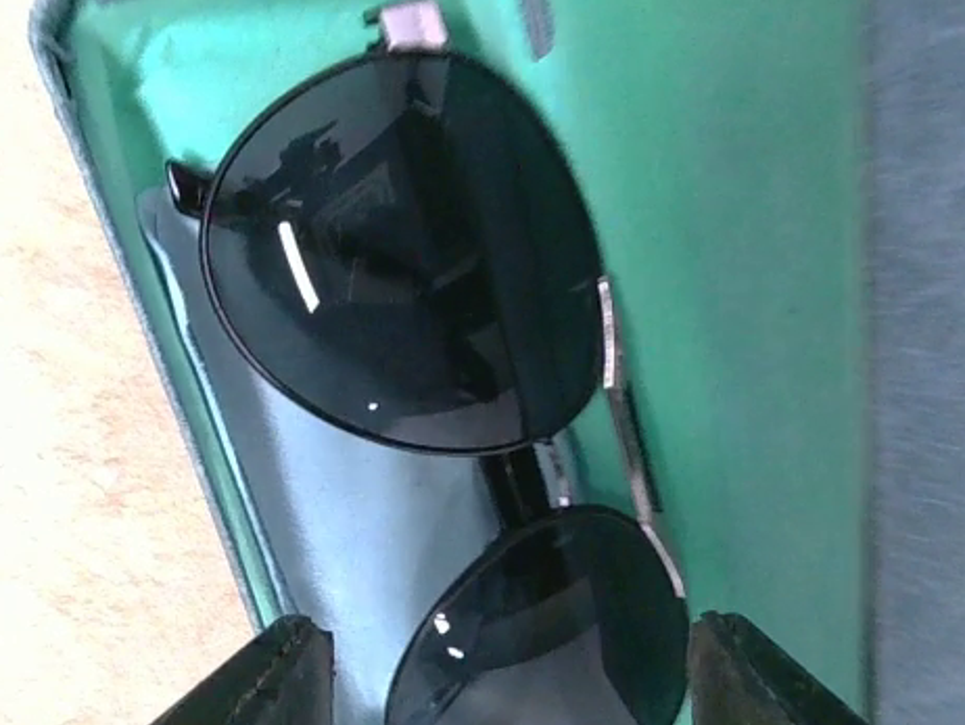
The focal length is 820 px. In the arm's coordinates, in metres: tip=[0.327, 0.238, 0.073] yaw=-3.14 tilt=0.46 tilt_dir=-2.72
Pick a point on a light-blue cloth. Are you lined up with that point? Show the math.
Light-blue cloth: pixel (372, 527)
Where the gripper would land: (379, 479)
Gap right in the picture ≈ -0.001 m
Gap up in the picture ≈ -0.009 m
Picture right, in the arm's axes = (cos(yaw), sin(yaw)) = (cos(-3.14), sin(-3.14)) = (-1.000, -0.002)
Picture up, in the arm's axes = (-sin(yaw), cos(yaw)) = (0.002, -1.000)
Move = gap right * picture right + gap up * picture up = -0.001 * (-1.000, -0.002) + (-0.009) * (0.002, -1.000) = (0.001, 0.009) m
Target = tip + move = (0.327, 0.238) + (0.001, 0.009) = (0.328, 0.247) m
Length of the move = sqrt(0.001^2 + 0.009^2) = 0.009 m
Lined up (within 0.02 m)? 0.009 < 0.02, so yes
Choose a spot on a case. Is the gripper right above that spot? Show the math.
Case: pixel (159, 55)
Where the gripper would land: (379, 479)
Gap right in the picture ≈ -0.030 m
Gap up in the picture ≈ 0.070 m
Picture right, in the arm's axes = (cos(yaw), sin(yaw)) = (cos(-3.14), sin(-3.14)) = (-1.000, -0.002)
Picture up, in the arm's axes = (-sin(yaw), cos(yaw)) = (0.002, -1.000)
Move = gap right * picture right + gap up * picture up = -0.030 * (-1.000, -0.002) + 0.070 * (0.002, -1.000) = (0.030, -0.070) m
Target = tip + move = (0.327, 0.238) + (0.030, -0.070) = (0.357, 0.168) m
Length of the move = sqrt(0.030^2 + (-0.070)^2) = 0.076 m
Lined up (within 0.02 m)? 0.076 >= 0.02, so no
